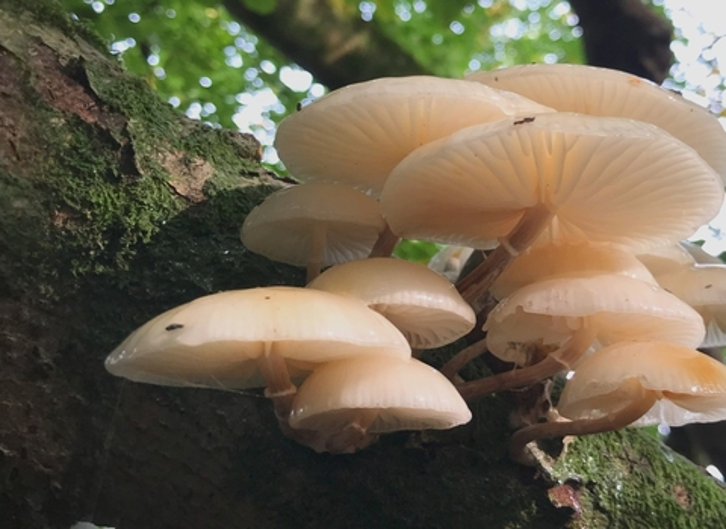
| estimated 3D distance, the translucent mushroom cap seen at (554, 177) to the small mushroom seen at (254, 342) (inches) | 3 |
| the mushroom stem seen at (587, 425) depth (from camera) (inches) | 9 |
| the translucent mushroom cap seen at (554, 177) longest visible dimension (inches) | 3 |
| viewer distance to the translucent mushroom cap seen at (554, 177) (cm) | 22 |
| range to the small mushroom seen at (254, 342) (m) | 0.20 |
